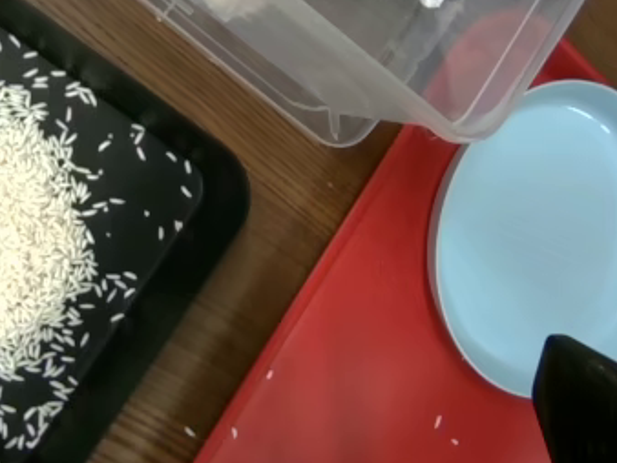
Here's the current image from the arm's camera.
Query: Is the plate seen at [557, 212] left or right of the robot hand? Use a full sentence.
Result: To center on the plate seen at [557, 212], the arm must translate right.
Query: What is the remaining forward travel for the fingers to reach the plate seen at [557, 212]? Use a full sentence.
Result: Projected onto the approach axis, the distance from the fingertips to the plate seen at [557, 212] comes to 9.3 in.
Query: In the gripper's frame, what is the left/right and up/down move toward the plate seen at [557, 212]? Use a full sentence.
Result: The alignment correction needed for the plate seen at [557, 212] in the gripper's own frame is 7.3 in to the right and 4.6 in down.
